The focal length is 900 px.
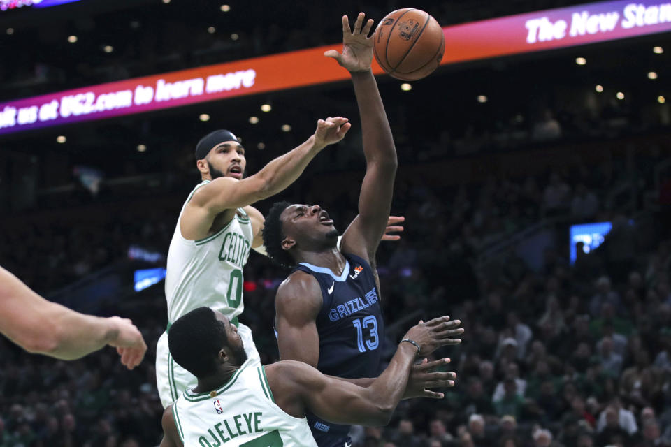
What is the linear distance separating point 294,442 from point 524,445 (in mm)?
6636

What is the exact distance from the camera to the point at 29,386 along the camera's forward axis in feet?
53.1

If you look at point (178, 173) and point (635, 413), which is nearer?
point (635, 413)

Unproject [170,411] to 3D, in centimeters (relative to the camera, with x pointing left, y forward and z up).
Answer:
(73, 396, -83)

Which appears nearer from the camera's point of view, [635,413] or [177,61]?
[635,413]

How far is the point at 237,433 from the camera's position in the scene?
3785mm

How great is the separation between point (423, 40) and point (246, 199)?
1448 mm

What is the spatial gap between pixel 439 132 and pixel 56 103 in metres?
8.46

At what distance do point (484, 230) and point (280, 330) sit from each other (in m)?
11.7

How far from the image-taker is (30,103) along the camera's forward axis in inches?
724

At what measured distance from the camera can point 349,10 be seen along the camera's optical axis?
20.8 metres

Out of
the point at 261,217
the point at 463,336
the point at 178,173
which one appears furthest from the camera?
the point at 178,173

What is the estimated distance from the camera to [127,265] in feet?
64.7

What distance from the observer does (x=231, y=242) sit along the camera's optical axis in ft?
18.5

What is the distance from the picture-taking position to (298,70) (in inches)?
632

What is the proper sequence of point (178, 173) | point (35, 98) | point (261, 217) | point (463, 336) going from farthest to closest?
1. point (178, 173)
2. point (35, 98)
3. point (463, 336)
4. point (261, 217)

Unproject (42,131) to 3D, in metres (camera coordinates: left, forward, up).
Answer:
(5.98, 18.34, 1.88)

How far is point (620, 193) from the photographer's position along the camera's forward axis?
51.2ft

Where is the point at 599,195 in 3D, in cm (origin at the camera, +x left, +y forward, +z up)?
(-456, 1550, 49)

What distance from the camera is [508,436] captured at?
9641 millimetres

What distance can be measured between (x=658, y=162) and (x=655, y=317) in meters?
5.28

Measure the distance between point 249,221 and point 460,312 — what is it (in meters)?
8.27

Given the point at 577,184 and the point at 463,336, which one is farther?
the point at 577,184
